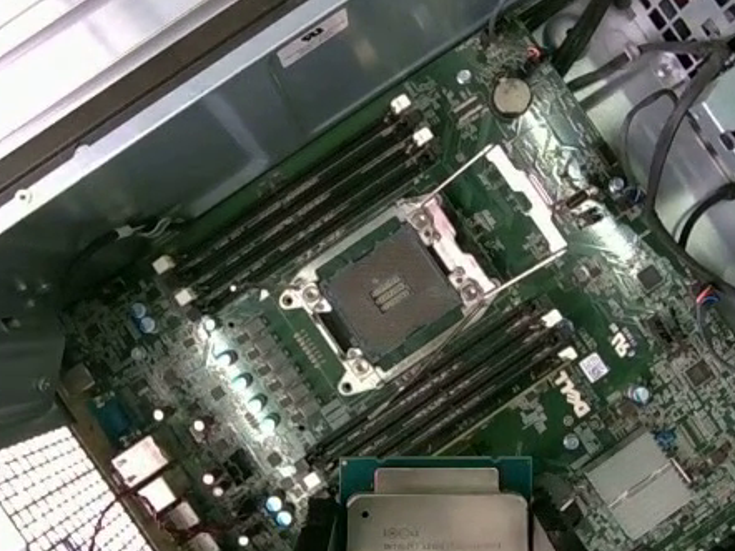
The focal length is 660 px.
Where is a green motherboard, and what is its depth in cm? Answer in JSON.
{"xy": [439, 283], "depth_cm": 35.0}
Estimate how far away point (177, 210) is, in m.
0.332
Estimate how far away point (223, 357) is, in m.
0.345
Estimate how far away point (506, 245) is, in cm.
35.5
